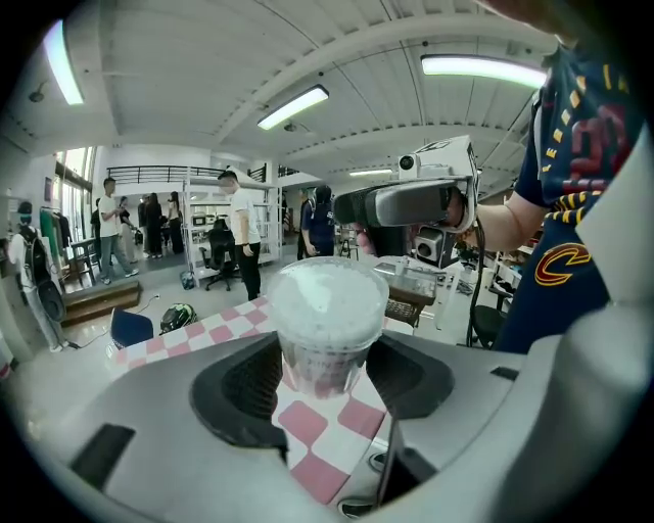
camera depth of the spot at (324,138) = 10 ft.
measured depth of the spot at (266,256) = 12 ft.
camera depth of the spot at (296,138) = 9 ft.
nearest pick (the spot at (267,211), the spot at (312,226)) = The spot at (312,226).
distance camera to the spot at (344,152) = 11 ft.
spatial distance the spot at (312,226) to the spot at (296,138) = 8 ft.
